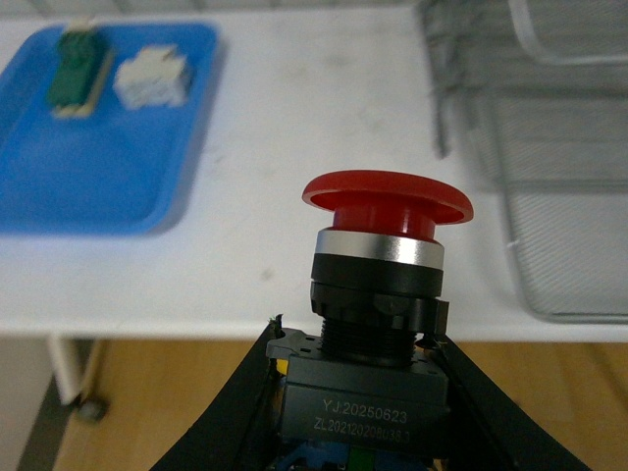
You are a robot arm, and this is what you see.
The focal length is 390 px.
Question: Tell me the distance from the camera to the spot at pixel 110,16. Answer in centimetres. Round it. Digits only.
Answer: 59

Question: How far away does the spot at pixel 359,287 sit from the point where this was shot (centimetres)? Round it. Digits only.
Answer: 8

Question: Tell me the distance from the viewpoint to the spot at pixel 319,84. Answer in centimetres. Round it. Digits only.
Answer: 49

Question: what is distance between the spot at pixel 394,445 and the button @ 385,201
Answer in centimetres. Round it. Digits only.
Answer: 5

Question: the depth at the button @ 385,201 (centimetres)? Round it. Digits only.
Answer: 8

